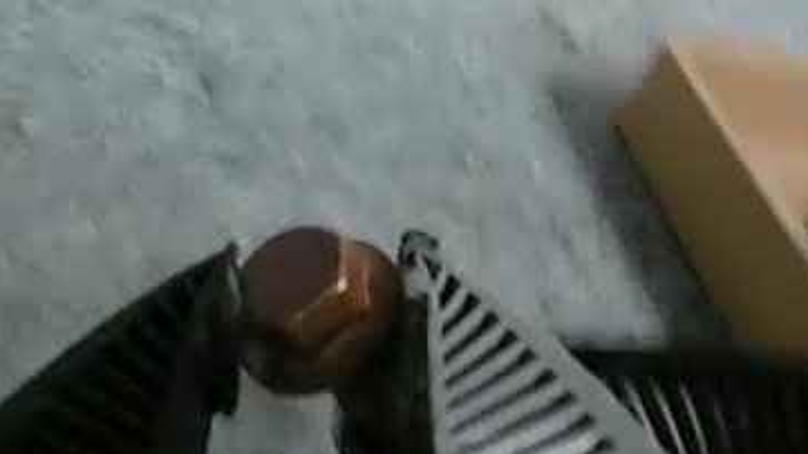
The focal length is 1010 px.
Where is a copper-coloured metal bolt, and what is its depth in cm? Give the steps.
Location: (309, 311)
Edges: (318, 393), (322, 228)
Apparent size = √((322 − 318)² + (393 − 228)²) = 165 px
Actual size ≈ 2.1 cm
Depth = focal length × actual size ÷ apparent size = 1010 × 2.1 ÷ 165 = 12.9 cm
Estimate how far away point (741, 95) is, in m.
0.37
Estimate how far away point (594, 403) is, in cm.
9.9
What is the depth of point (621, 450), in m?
0.09
